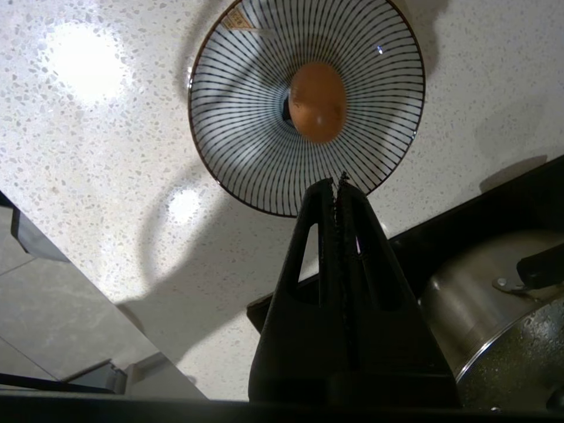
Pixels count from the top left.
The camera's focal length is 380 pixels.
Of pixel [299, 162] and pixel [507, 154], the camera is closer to pixel [299, 162].
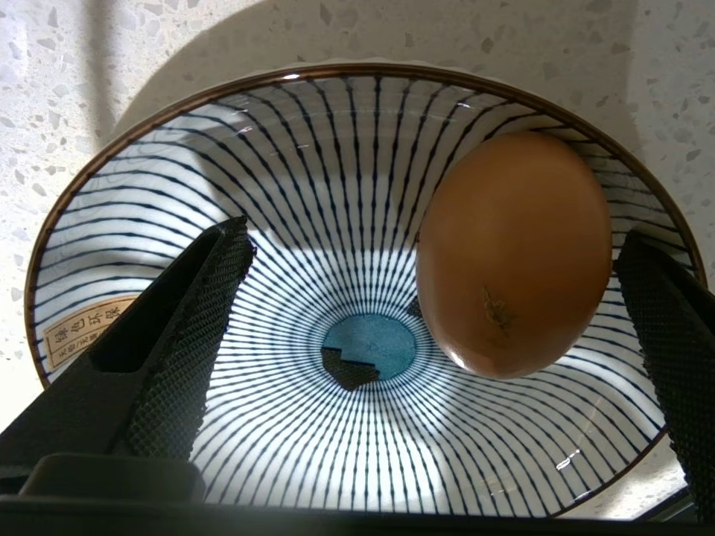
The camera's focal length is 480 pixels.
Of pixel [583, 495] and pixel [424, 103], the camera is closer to pixel [424, 103].
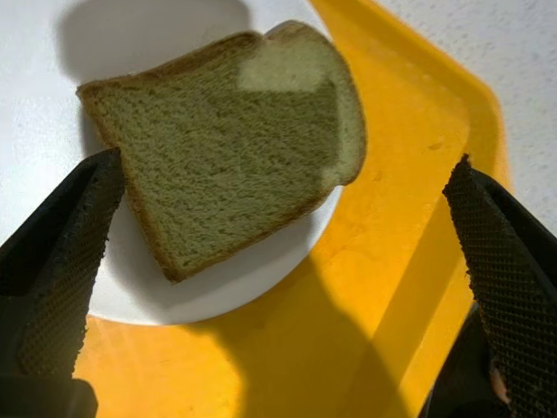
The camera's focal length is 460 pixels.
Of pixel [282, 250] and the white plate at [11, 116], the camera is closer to the white plate at [11, 116].
